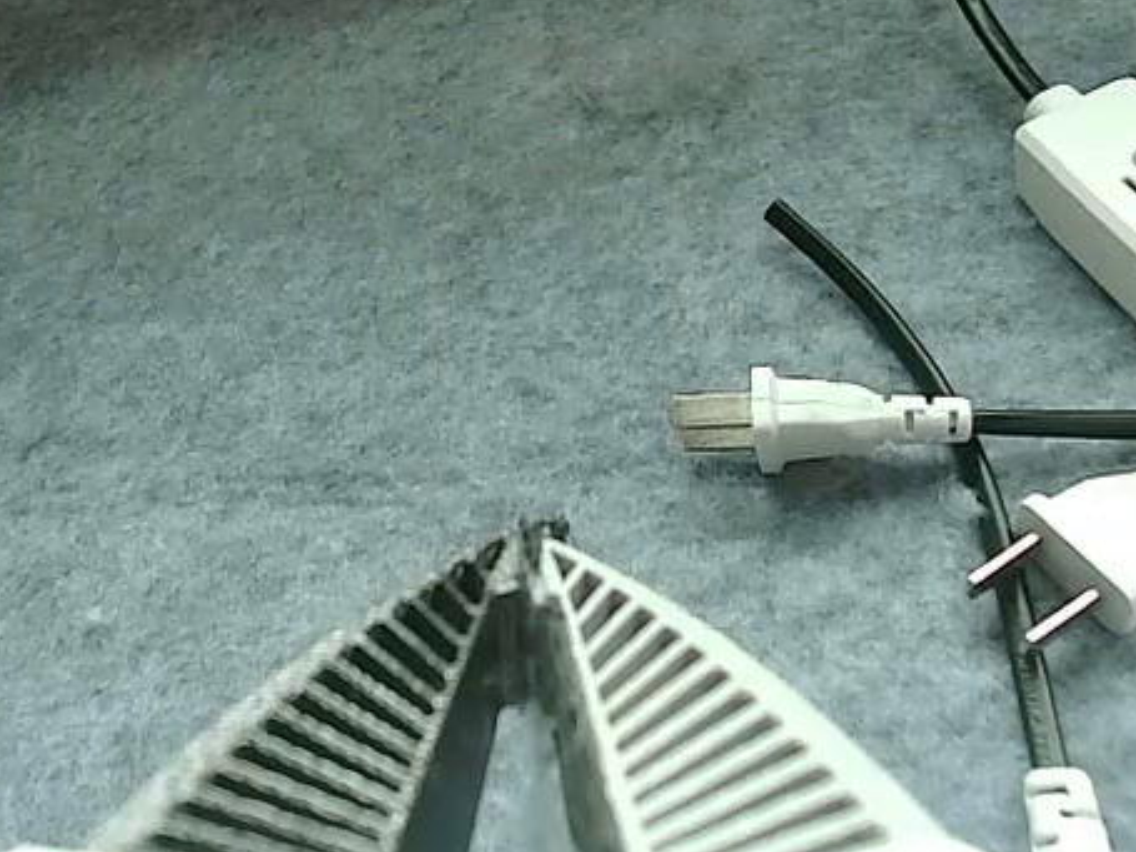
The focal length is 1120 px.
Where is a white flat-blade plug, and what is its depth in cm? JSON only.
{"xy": [805, 418], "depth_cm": 20.0}
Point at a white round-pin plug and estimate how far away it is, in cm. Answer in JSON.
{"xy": [1104, 543], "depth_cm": 17.7}
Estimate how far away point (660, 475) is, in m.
0.223
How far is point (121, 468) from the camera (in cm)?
26.9
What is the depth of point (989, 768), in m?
0.174
